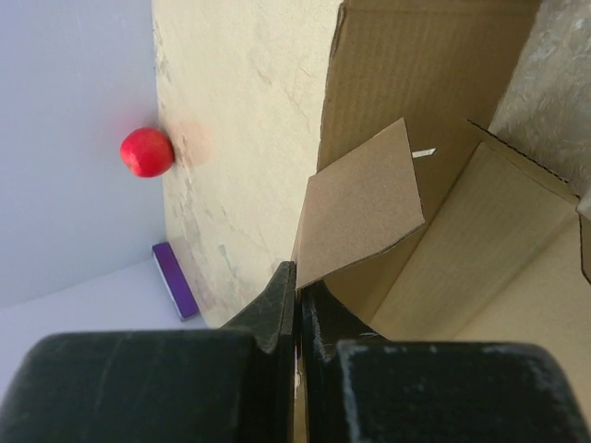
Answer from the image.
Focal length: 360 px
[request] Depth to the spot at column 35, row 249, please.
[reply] about 666 mm
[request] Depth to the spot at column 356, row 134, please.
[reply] about 135 mm
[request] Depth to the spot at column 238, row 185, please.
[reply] about 414 mm
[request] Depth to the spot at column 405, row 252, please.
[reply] about 220 mm
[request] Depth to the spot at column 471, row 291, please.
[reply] about 199 mm
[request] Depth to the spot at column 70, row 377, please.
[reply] about 31 mm
